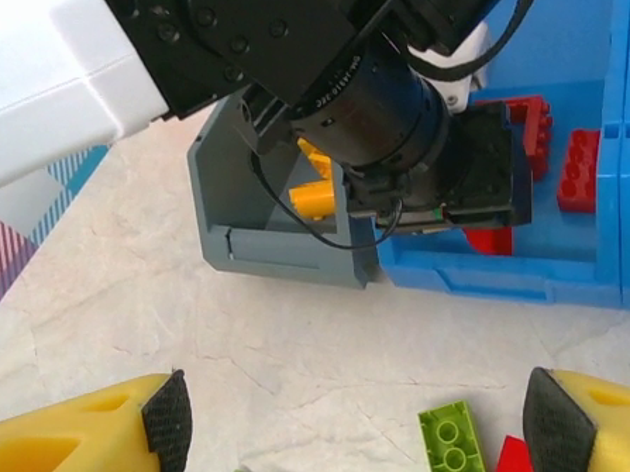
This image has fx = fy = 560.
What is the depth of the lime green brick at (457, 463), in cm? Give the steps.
Physical span ≈ 3.2 cm
Edges: (430, 471), (482, 457)
Span in pixels = √((482 − 430)² + (471 − 457)²) = 54 px
Distance from the camera = focal length × physical span ÷ span in pixels = 560 × 3.2 ÷ 54 = 33.2 cm
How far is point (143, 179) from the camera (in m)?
0.68
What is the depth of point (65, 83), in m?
0.16
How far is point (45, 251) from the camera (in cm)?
67.4
